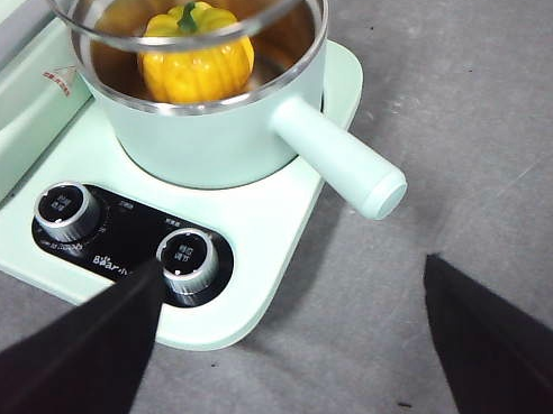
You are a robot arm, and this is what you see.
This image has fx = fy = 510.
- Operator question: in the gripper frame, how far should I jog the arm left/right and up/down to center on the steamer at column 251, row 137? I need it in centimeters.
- Left: 2.5 cm, down: 2.7 cm.
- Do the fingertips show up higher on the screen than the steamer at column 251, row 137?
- No.
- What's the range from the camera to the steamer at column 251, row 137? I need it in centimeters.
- Approximately 29.7 cm.
